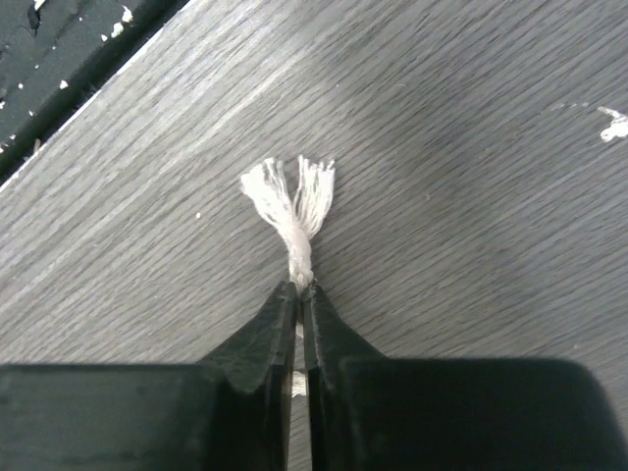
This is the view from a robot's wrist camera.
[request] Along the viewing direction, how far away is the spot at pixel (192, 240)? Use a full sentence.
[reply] Relative to the camera, the spot at pixel (192, 240) sits at a depth of 14.3 centimeters.
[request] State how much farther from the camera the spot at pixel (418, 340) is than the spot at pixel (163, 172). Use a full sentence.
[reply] Measured from the camera, the spot at pixel (418, 340) sits behind the spot at pixel (163, 172) by 2.3 centimeters.
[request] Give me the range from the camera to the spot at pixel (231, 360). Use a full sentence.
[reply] The camera is separated from the spot at pixel (231, 360) by 7.9 centimeters.
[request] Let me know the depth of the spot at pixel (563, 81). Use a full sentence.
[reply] In this image, the depth of the spot at pixel (563, 81) is roughly 11.7 centimeters.
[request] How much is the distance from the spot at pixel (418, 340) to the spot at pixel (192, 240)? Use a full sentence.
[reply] The spot at pixel (192, 240) lies at a distance from the spot at pixel (418, 340) of about 8.9 centimeters.
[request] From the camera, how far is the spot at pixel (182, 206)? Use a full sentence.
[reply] Measured from the camera, the spot at pixel (182, 206) is 13.8 centimeters away.
